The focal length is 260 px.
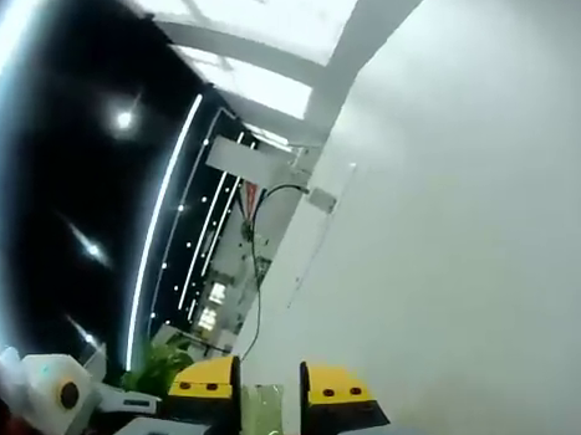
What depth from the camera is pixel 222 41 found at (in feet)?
6.522

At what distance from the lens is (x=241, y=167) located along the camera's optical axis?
5328mm

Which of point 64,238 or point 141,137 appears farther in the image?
point 141,137

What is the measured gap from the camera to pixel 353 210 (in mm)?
364

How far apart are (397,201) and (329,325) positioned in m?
0.150

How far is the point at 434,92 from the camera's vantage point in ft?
0.762

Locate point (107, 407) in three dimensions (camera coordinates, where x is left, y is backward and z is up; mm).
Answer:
(162, -144, -165)

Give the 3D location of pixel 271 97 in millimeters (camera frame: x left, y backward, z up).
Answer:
(248, -3394, 1673)

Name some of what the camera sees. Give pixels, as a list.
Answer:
- green latch (264, 420)

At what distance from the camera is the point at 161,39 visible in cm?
216.6

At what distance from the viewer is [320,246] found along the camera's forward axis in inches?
18.17

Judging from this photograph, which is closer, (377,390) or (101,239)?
(377,390)

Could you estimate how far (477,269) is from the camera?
111 millimetres

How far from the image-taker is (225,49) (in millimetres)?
2153

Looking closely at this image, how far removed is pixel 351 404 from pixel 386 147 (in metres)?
0.324

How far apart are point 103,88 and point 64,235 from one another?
5.229 feet

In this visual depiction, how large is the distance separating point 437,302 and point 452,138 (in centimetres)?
13.1

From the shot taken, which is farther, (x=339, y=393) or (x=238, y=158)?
(x=238, y=158)
